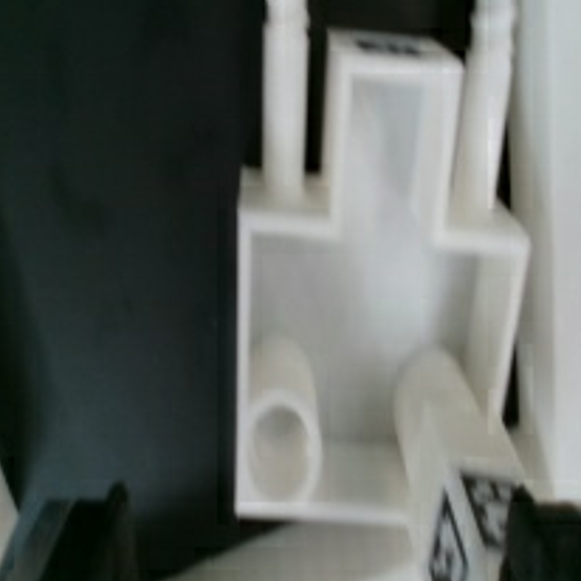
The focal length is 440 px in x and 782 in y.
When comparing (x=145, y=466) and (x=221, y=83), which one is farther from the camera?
(x=145, y=466)

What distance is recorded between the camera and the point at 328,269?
18.4 centimetres

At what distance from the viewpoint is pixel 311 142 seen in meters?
0.172

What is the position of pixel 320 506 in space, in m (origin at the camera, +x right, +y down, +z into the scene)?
(0.012, 0.049, 0.178)

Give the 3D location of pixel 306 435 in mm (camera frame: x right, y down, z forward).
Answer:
(6, 33, 180)

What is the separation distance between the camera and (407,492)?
0.585 feet

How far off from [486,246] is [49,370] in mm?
177

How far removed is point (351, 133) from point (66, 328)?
0.125 meters

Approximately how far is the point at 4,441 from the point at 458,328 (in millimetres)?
202

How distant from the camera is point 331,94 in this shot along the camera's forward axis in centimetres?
15.6

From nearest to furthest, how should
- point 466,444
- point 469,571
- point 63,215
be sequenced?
point 469,571 < point 466,444 < point 63,215

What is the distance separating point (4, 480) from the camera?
20.3 centimetres

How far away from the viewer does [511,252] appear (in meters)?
0.160

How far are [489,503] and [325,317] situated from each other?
7.6cm

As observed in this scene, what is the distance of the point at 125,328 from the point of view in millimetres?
188

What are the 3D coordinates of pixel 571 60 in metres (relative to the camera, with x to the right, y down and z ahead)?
(0.089, -0.041, 0.142)

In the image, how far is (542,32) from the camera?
0.470ft

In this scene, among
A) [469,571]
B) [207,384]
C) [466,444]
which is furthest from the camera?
[207,384]

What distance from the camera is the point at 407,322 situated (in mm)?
192

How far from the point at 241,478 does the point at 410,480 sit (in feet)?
0.217

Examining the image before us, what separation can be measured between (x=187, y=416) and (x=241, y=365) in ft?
0.163

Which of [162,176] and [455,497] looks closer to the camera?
[455,497]

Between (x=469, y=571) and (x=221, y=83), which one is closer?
(x=469, y=571)
